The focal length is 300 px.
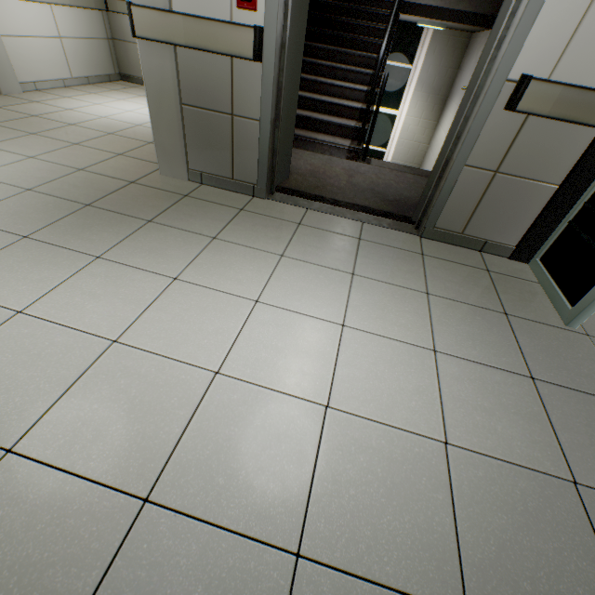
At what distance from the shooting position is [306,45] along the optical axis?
442 centimetres

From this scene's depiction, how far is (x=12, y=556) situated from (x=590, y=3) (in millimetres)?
3302

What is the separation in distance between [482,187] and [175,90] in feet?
7.99

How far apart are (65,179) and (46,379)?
2.02 meters

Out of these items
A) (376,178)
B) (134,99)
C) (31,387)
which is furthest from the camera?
(134,99)

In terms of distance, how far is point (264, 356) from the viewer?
1412mm

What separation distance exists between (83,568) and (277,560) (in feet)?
1.74

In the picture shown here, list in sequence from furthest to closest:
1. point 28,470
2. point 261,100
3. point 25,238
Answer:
point 261,100
point 25,238
point 28,470

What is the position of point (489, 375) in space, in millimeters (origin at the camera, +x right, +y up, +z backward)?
(977, -395, -1514)

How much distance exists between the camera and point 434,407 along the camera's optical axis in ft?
4.37

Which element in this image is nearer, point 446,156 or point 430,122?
point 446,156

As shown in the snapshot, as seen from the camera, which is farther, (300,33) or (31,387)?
(300,33)

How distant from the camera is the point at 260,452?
1094 millimetres

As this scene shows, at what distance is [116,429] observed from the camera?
3.56 ft

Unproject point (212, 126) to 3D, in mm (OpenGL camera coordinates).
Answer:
(-690, 1383, -2412)

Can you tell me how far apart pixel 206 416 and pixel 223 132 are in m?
2.21

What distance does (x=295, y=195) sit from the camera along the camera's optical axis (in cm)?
283

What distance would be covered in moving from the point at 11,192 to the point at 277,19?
2229mm

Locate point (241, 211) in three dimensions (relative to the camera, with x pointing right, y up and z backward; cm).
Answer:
(-46, 71, -245)

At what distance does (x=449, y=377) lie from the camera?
147 centimetres

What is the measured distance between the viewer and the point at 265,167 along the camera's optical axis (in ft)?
8.20

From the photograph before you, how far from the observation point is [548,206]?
7.06 ft
